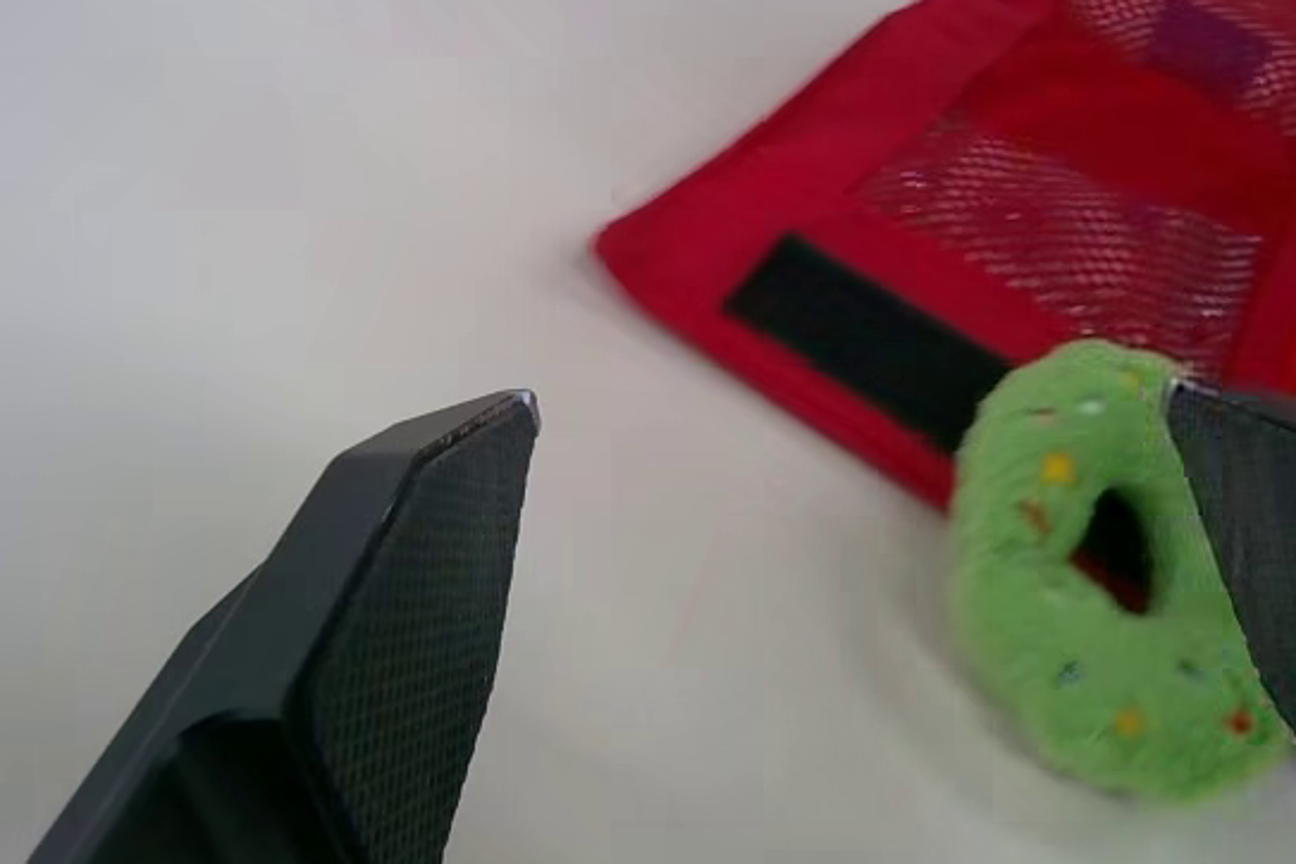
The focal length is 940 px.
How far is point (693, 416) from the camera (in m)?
0.174
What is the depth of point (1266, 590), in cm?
8.3
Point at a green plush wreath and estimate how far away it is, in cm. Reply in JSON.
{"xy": [1142, 700], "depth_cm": 14.4}
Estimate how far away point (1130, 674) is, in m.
0.146
